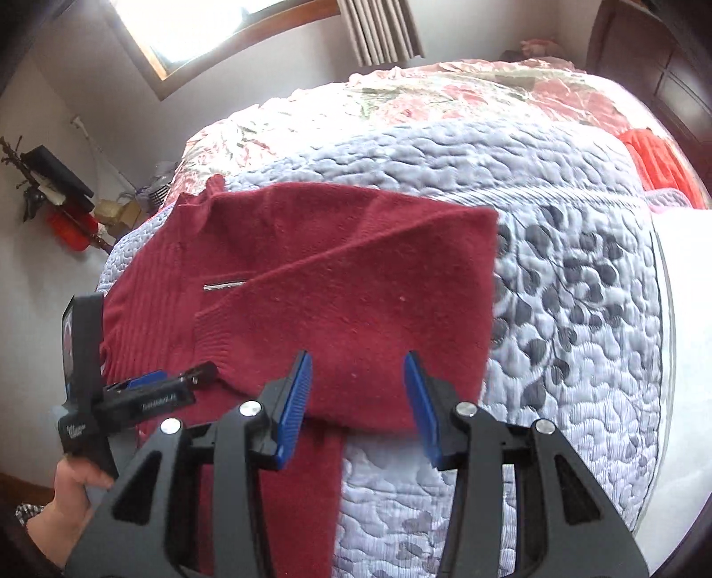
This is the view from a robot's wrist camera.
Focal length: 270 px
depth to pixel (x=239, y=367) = 24.0 cm.
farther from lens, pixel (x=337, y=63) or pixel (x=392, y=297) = Pixel (x=337, y=63).
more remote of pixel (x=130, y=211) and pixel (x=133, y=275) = Pixel (x=130, y=211).
